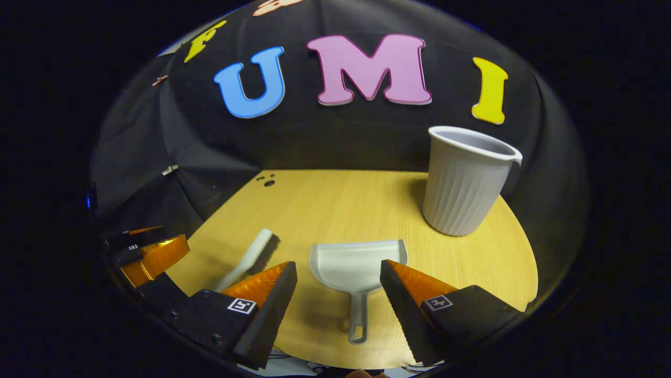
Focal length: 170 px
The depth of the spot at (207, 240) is 40.8 centimetres.
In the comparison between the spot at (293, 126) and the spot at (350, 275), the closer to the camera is the spot at (350, 275).
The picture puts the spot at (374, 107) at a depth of 47.3 centimetres.
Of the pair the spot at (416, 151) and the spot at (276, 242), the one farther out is the spot at (416, 151).
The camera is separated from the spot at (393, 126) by 50.7 centimetres.
